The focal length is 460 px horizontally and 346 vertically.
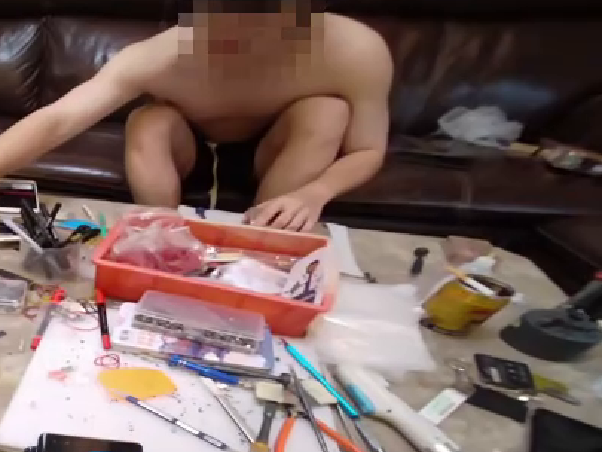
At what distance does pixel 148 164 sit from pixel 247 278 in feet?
1.378

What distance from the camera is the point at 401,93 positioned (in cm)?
180.3

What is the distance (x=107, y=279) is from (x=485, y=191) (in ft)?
3.559

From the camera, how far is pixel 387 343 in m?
0.670

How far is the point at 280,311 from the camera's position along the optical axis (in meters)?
0.632

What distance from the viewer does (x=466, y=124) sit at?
1807mm

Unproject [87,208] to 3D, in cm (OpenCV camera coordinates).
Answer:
(-36.1, -6.4, 86.0)

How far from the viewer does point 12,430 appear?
35.2cm

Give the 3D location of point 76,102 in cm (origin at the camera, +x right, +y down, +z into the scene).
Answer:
(-33.3, -28.0, 76.3)

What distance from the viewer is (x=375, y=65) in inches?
38.93

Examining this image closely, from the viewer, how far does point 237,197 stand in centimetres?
125.9

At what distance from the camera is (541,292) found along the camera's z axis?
3.323 ft

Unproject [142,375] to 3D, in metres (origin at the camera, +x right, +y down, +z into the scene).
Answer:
(-0.145, 0.211, 0.486)

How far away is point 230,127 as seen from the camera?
1.098 meters
